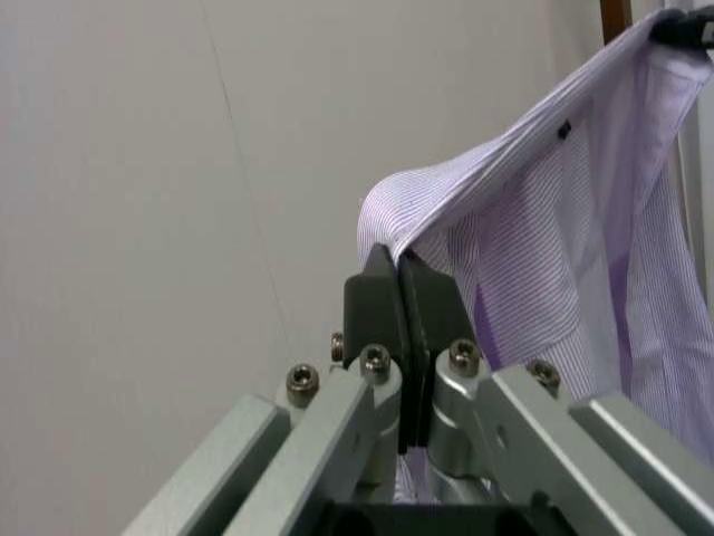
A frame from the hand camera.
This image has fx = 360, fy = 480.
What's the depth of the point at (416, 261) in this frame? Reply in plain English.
The camera is separated from the point at (416, 261) by 5.3 inches.
